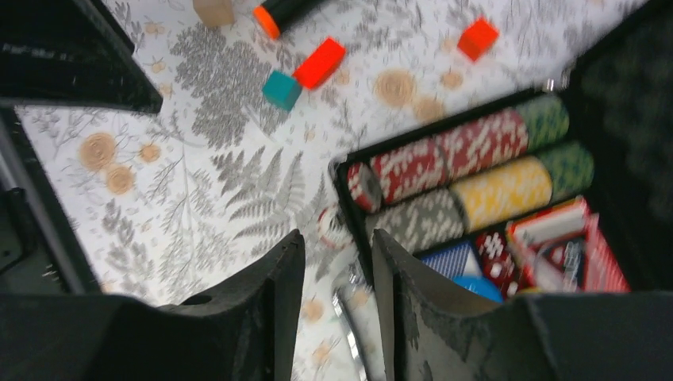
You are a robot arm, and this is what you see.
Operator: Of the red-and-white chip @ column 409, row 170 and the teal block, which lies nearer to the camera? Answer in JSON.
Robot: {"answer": "red-and-white chip"}
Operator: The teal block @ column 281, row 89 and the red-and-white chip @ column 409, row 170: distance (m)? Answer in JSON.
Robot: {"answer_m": 0.141}
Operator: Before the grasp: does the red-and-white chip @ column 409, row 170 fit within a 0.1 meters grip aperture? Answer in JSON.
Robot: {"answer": true}
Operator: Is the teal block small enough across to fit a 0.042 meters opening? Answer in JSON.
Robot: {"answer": true}
